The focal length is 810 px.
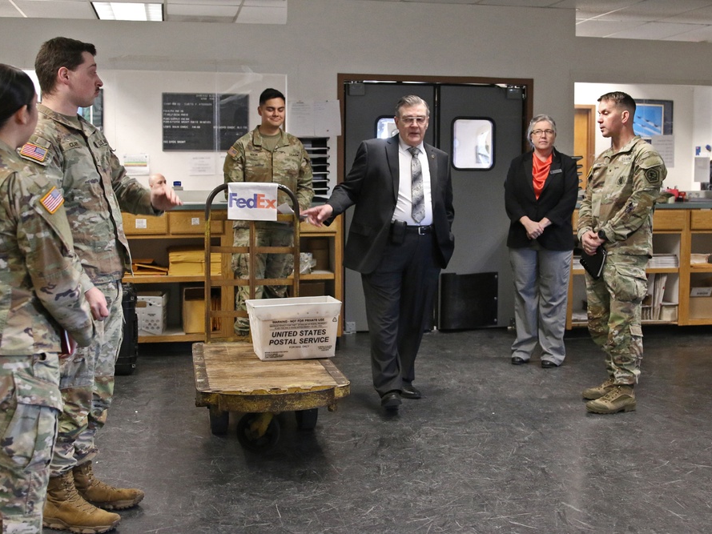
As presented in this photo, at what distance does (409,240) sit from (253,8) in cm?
292

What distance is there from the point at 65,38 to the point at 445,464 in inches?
89.3

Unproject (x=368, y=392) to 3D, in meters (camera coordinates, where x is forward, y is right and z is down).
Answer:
(4.76, 0.07, 0.74)

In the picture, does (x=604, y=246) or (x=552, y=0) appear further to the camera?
(x=552, y=0)

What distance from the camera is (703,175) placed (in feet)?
26.8

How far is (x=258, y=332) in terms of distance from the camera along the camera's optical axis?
12.3ft

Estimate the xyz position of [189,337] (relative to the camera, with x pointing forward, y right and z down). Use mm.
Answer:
(5944, -1220, 516)

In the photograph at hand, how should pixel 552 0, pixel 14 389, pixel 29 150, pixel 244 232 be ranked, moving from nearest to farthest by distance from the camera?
pixel 14 389 → pixel 29 150 → pixel 244 232 → pixel 552 0

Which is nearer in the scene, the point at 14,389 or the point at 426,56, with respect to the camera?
the point at 14,389

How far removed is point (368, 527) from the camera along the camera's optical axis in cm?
286

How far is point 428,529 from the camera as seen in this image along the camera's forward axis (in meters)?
2.85

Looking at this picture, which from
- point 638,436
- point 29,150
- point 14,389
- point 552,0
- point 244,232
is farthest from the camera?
point 552,0

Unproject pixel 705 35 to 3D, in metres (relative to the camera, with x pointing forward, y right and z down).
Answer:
(8.73, 3.75, -2.49)

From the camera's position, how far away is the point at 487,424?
4126 mm

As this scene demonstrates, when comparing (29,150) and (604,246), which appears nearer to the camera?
(29,150)

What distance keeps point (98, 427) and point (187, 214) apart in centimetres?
316

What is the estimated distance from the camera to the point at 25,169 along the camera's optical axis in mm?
2040

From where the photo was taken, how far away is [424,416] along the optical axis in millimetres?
4266

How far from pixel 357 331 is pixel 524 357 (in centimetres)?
166

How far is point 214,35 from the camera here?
6.31 m

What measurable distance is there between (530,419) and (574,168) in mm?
2057

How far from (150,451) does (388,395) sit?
1.25 metres

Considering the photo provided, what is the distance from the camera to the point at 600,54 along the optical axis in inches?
276
